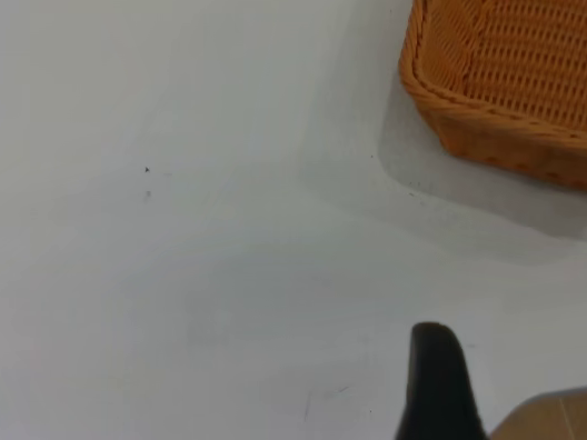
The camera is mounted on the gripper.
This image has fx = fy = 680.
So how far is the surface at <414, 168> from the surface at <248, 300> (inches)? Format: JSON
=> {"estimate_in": 6.0}
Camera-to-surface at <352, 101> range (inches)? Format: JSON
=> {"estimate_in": 20.6}
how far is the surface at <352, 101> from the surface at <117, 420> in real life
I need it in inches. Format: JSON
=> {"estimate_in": 11.1}
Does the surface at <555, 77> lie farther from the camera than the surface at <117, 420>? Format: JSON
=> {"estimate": true}
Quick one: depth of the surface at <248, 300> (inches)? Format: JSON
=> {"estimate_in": 18.0}
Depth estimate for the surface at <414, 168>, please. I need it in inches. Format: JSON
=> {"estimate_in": 19.4}
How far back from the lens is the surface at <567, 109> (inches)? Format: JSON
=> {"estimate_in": 19.3}
